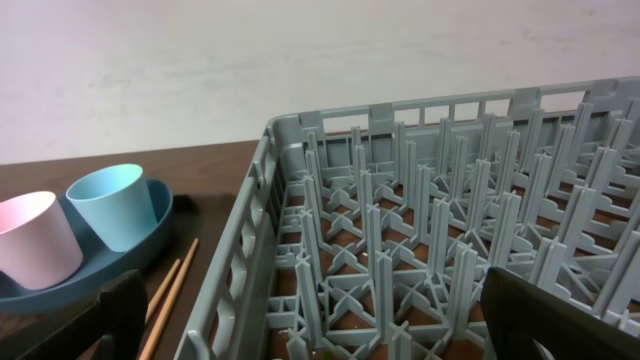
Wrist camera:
If this photo were rotated 180 degrees, which side would the pink cup @ x=41, y=254 be on, left or right? right
To tow the plate @ x=41, y=301 further from the centre of the photo, which side of it should the rope be tied to, left or right? left
